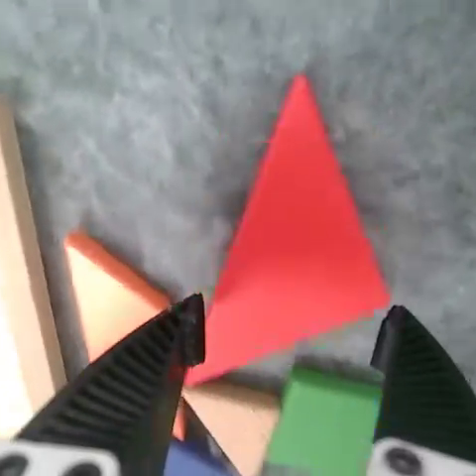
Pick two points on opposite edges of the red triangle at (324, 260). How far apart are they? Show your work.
Real span ≈ 4.8 cm
Opposite edges: (236, 227), (385, 284)
Span in pixels = √((385 - 236)² + (284 - 227)²) = 160 px
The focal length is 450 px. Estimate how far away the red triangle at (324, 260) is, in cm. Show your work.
Distance from the camera = focal length · real span / span in pixels = 450 · 4.8 / 160 = 13.5 cm
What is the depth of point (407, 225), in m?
0.131
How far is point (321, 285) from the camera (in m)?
0.133
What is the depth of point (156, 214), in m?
0.132
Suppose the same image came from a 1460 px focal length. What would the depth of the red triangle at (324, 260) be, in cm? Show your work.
Distance from the camera = focal length · real span / span in pixels = 1460 · 4.8 / 160 = 43.8 cm
